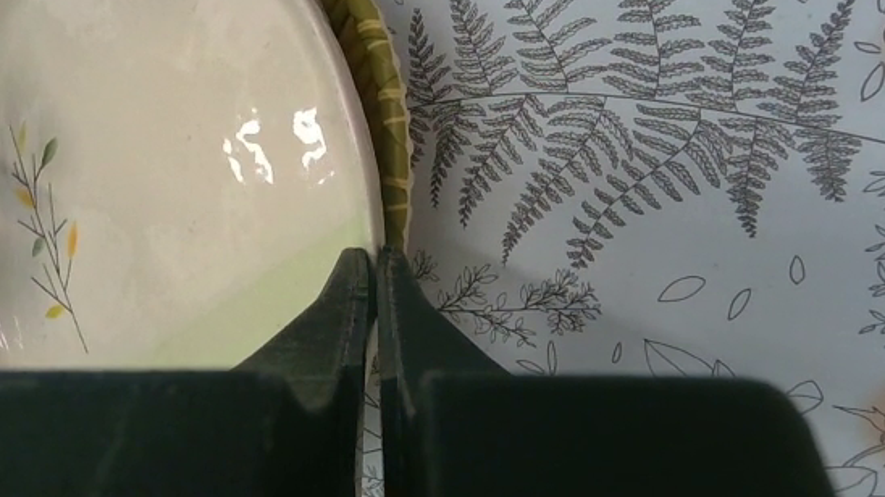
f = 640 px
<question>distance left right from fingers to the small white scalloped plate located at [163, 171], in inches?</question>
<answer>Best guess: 2.6 in to the left.</answer>
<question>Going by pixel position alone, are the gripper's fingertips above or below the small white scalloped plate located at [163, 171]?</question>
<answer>The gripper's fingertips appear below the small white scalloped plate located at [163, 171] in the picture.</answer>
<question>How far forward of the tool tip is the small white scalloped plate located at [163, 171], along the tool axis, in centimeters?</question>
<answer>Looks like 4.7 cm.</answer>
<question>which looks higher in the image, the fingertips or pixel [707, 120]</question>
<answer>Pixel [707, 120] is higher in the image.</answer>
